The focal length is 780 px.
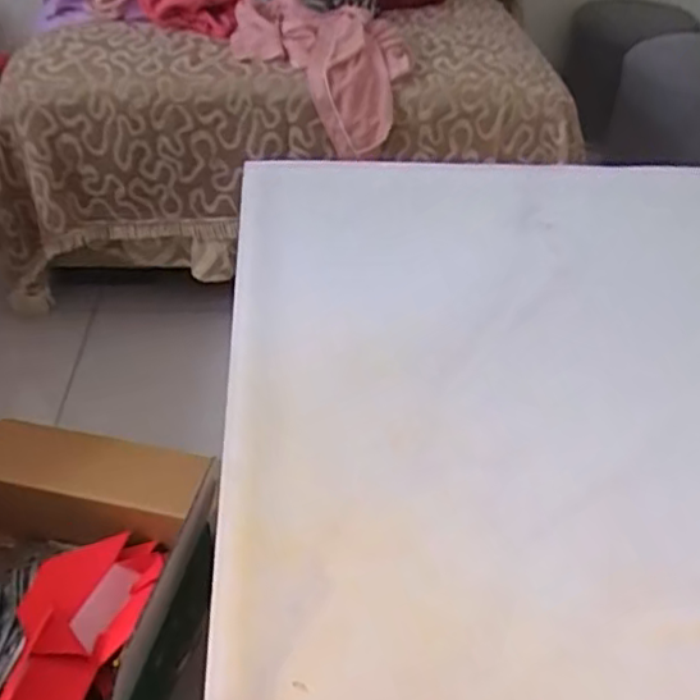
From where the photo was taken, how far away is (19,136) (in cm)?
116.4

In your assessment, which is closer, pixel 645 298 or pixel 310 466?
pixel 310 466

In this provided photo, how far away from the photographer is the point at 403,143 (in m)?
1.143

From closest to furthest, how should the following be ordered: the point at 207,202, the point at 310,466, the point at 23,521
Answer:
the point at 310,466 < the point at 23,521 < the point at 207,202

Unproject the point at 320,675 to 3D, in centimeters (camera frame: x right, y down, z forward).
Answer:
(-1.4, 15.0, 35.9)

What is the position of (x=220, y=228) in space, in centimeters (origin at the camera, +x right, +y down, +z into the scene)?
(-21.1, -19.8, 126.6)

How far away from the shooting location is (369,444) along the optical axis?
18.29 inches

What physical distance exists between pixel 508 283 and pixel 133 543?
20.46 inches

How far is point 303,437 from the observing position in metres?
0.472

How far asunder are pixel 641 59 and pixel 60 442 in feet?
4.395

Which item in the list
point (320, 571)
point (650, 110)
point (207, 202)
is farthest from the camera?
point (650, 110)

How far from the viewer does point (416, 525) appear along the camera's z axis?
0.426 meters

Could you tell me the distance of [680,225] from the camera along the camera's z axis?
0.732 m

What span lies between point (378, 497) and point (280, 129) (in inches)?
32.43

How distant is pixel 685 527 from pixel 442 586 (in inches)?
6.08

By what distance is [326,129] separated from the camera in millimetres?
1129

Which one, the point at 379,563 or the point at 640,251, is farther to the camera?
the point at 640,251

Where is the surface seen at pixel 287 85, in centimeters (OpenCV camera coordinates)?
(-9.3, -39.2, 114.7)

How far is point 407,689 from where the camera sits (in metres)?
0.358

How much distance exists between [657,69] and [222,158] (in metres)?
0.932

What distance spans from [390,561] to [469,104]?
0.878m

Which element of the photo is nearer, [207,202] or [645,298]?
[645,298]

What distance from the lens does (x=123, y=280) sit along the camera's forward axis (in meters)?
1.425
